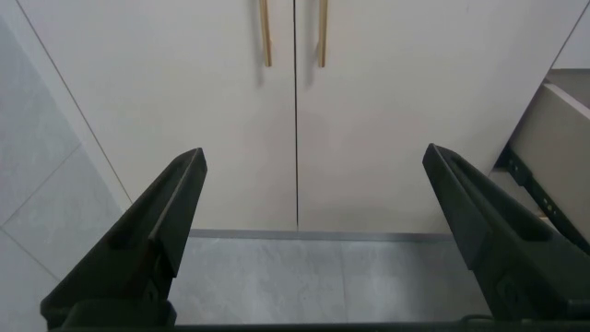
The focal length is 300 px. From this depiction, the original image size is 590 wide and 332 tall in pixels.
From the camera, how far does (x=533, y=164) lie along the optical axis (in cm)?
53.4

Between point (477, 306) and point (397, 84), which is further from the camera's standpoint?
point (477, 306)

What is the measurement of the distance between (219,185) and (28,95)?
358 millimetres

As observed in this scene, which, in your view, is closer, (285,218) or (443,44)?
(443,44)

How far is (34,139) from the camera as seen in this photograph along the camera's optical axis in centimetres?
48.0

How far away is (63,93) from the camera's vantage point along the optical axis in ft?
1.66

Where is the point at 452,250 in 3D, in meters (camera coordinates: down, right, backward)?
(0.231, 0.458, -0.869)

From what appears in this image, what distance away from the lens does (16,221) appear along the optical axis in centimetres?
45.2

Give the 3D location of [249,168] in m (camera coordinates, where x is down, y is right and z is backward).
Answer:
(-0.005, -0.095, -0.633)

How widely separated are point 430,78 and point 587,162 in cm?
25.1

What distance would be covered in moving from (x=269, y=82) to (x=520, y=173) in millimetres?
493

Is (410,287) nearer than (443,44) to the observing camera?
No

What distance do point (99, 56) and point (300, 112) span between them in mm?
331

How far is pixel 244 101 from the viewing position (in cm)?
52.1

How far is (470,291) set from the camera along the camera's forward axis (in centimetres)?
79.1

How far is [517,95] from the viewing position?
50.9cm

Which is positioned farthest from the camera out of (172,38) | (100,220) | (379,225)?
(379,225)

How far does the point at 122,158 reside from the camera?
2.000 ft

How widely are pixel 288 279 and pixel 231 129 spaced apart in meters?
0.46

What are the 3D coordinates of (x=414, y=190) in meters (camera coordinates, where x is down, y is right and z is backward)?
(0.045, 0.272, -0.682)

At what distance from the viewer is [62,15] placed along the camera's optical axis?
418 mm

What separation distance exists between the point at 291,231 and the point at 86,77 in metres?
0.55

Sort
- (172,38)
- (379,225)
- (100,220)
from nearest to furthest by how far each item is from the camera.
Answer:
(172,38) → (100,220) → (379,225)
